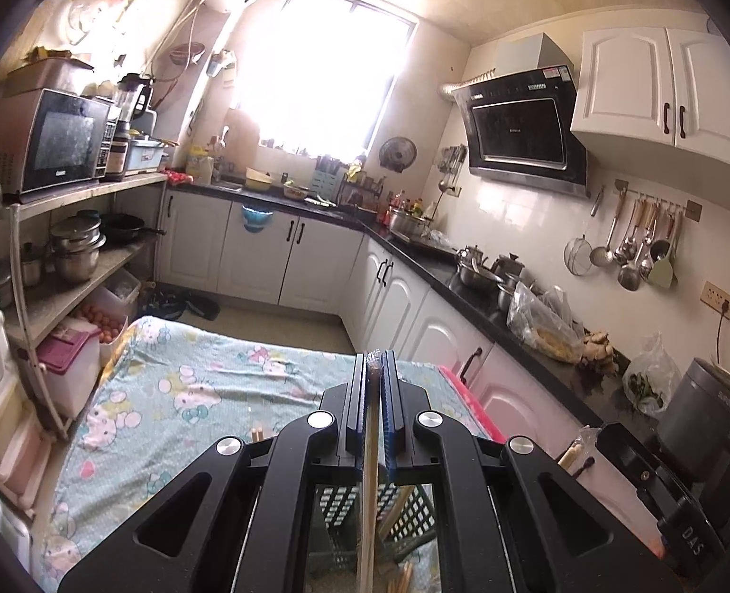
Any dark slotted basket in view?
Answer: Yes
